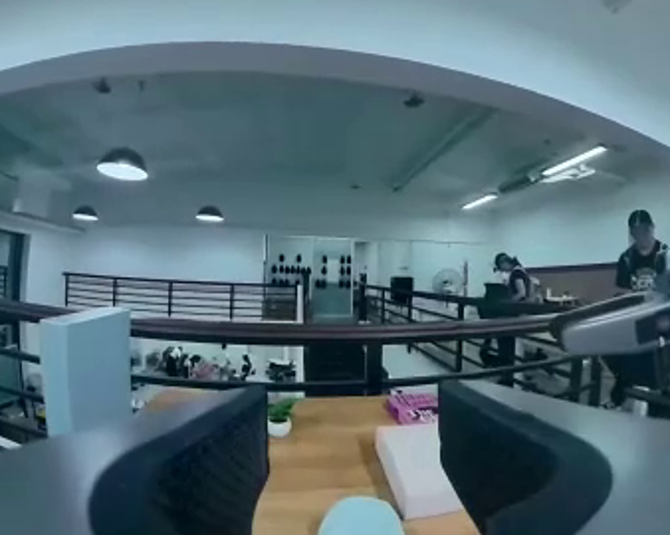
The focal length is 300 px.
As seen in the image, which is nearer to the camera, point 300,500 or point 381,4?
point 300,500

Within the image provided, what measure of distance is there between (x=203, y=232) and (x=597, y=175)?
746.6 centimetres

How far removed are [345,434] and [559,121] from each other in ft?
6.529

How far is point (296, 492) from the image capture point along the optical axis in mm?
516

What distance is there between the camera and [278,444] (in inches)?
27.00

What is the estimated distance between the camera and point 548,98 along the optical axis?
4.003 feet

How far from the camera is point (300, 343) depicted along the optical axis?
3.604 ft

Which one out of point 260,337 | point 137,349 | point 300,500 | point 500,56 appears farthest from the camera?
point 137,349

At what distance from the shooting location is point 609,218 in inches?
152.72

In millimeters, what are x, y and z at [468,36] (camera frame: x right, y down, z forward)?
(670, -1158, 1170)

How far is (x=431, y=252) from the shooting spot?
5.779m

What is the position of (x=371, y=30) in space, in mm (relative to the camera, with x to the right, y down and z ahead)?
(156, -1060, 1100)

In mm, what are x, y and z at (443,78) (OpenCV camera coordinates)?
(512, -899, 1210)

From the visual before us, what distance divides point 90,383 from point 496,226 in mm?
6498

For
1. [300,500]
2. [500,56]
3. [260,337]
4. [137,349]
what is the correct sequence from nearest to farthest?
1. [300,500]
2. [260,337]
3. [500,56]
4. [137,349]

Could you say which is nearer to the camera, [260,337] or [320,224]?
[260,337]

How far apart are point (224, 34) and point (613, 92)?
233.6cm

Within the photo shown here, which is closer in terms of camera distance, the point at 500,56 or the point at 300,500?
the point at 300,500

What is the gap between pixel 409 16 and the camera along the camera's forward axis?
1.130 m

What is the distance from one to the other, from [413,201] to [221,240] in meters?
4.164

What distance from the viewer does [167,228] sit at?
6020mm

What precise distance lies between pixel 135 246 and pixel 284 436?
670.7 centimetres

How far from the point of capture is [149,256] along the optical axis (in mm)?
5968
